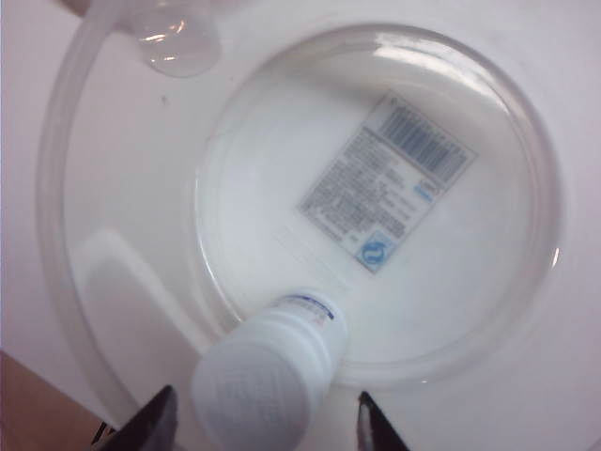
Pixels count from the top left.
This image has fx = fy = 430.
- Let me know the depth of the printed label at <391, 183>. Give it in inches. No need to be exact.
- 7 in
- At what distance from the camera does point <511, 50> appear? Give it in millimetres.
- 157 mm
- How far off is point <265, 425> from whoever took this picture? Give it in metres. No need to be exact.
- 0.11 m
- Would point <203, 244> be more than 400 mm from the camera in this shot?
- Nope
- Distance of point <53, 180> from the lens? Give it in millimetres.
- 202 mm
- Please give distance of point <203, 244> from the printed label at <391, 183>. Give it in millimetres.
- 84 mm
